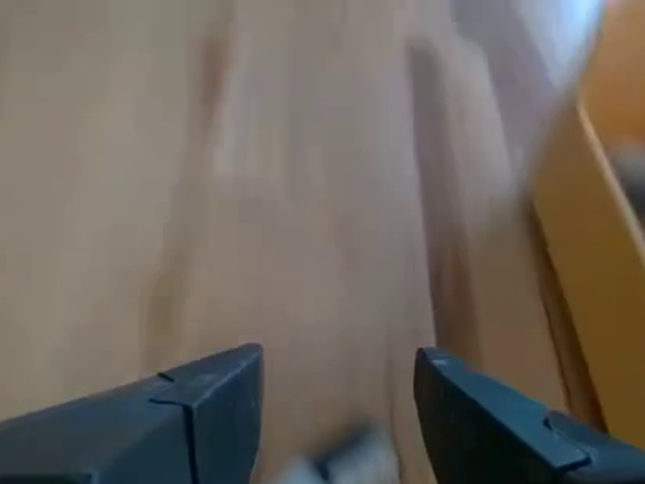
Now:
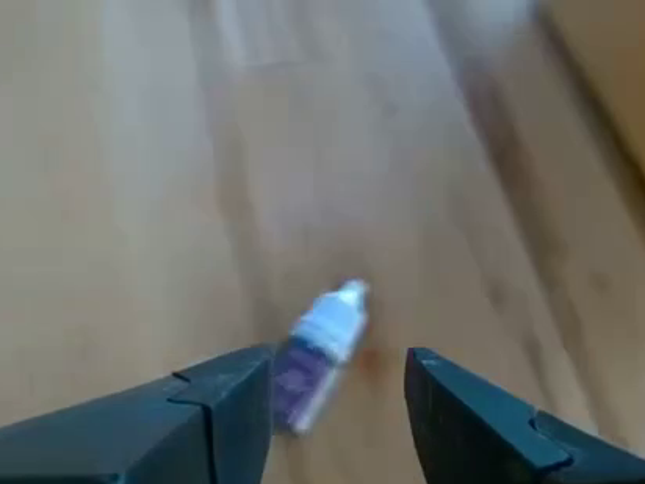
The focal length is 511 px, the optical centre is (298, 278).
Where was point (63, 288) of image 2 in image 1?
out of view
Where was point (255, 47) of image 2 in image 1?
[237, 179]
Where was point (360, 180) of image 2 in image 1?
[292, 333]
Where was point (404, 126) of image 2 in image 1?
[355, 289]
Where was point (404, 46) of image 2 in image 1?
[380, 212]
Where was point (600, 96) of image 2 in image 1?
[564, 308]
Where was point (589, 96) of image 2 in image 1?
[552, 305]
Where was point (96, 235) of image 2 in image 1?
[12, 319]
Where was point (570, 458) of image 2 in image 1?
on the gripper
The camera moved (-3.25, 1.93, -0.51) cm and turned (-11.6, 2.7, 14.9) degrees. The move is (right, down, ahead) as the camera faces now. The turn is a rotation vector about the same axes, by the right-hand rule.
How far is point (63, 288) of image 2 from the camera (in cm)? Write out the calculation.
Match in image 1: out of view, so can't triangulate
Depth ≈ 16.3 cm
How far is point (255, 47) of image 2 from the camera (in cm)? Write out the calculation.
Match in image 1: (237, 179)
Lens distortion: small
Without the rotation = (237, 179) rotated by (11.6, -2.7, -14.9) degrees = (169, 90)
Disparity in x = 169 - 255 = -86 px
Pixels from centre = 169 - 298 = -129 px
Depth = (focal length · move right - pixels from centre · move ahead) / disparity = (511 · (-3.25) - (-129) · (-0.51)) / (-86) = (-1660.75 - 65.79) / (-86) = -1726.54 / (-86) = 20.1 cm
